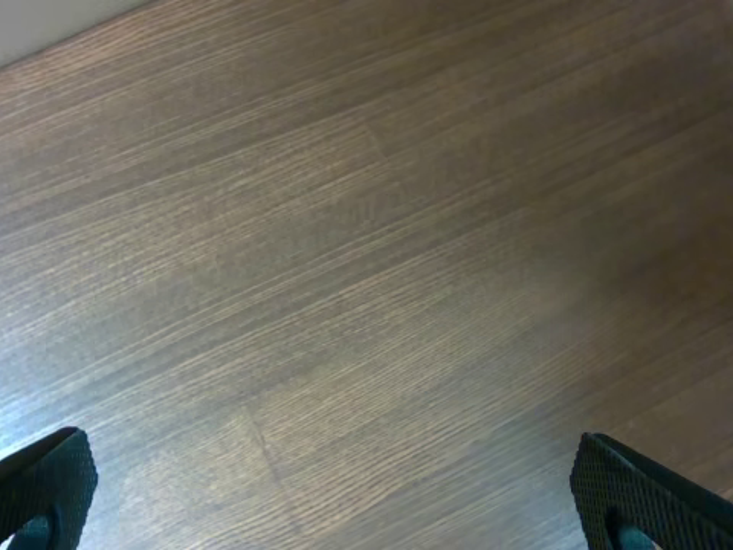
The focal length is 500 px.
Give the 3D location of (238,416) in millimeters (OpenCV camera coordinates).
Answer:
(-87, 96, 333)

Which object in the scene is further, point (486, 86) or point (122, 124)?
point (486, 86)

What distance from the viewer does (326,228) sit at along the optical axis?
0.36 m

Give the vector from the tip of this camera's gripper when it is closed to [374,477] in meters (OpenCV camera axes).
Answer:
(0.012, 0.105, 0.247)

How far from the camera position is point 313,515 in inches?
13.12

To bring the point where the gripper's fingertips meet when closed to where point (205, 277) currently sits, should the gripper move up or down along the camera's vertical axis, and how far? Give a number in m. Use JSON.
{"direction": "up", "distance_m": 0.033}

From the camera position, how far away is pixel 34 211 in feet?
1.07

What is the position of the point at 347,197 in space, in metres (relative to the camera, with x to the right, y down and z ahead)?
(-0.014, -0.056, 0.360)

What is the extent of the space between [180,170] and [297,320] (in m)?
0.14

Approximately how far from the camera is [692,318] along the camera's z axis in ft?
1.28

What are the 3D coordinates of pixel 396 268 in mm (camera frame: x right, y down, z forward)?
(21, -5, 360)

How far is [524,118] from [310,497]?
319 millimetres

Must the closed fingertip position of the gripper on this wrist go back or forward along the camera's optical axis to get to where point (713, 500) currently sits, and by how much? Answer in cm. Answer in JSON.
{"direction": "back", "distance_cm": 2.5}

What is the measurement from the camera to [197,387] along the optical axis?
1.084 ft

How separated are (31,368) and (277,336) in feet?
0.54

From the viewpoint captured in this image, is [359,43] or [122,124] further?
[359,43]

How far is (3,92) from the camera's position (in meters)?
0.33

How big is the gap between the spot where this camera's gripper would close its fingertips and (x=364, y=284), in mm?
262

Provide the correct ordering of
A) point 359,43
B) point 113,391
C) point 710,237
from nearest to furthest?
point 113,391, point 359,43, point 710,237

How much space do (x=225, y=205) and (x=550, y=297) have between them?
24.7 centimetres

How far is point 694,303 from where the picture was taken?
39.3cm

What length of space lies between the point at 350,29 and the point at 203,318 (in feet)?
0.79

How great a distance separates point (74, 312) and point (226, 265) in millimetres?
107

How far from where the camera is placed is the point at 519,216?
37.9cm

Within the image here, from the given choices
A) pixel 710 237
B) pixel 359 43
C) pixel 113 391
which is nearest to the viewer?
pixel 113 391

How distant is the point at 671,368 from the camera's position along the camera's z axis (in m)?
0.38
